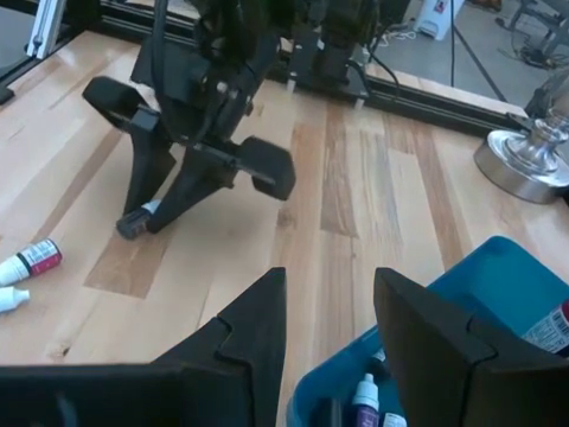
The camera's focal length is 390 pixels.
What's the depth to the spot at pixel (176, 300)? -> 293 millimeters
quick q: the spot at pixel (155, 354) under 200 millimeters from the cam? Reply YES or NO. -> NO
The spot at pixel (534, 204) — depth? -> 509 millimeters
So how far away from us is the spot at pixel (130, 204) in this picture? -> 312 millimeters
Please tell me the depth of the spot at pixel (478, 240) as seen from the camera. -> 428 millimeters
Distance between the spot at pixel (478, 240) and the spot at pixel (176, 300) please -> 332 millimeters
